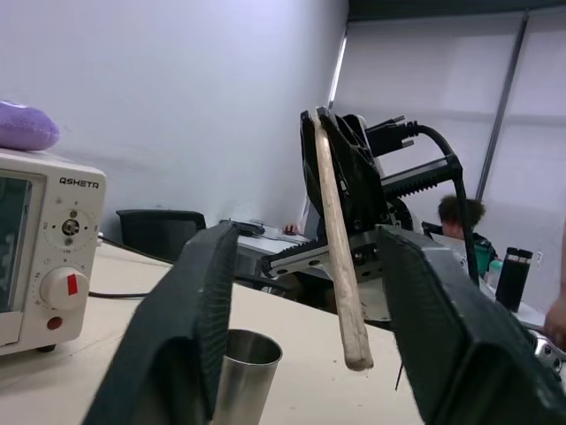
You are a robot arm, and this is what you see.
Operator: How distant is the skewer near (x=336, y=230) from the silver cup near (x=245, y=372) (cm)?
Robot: 18.9 centimeters
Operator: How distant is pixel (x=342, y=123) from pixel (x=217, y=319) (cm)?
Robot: 15.7 centimeters
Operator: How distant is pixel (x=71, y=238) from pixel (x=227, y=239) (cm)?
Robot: 29.8 centimeters
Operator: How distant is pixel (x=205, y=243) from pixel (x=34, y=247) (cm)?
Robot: 29.7 centimeters
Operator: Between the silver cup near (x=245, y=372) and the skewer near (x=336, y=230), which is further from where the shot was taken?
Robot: the silver cup
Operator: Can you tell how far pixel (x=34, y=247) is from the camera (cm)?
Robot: 30.2 centimeters
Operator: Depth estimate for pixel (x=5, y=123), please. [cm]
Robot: 32.9 centimeters
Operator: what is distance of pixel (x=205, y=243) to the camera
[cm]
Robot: 8.3 centimeters
